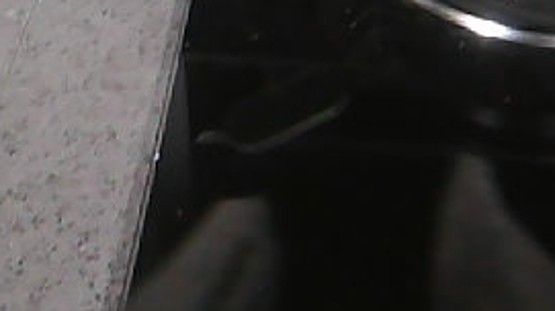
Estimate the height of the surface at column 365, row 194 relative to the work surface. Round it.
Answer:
About 0.00 m.
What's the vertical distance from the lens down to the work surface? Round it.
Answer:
About 0.28 m.
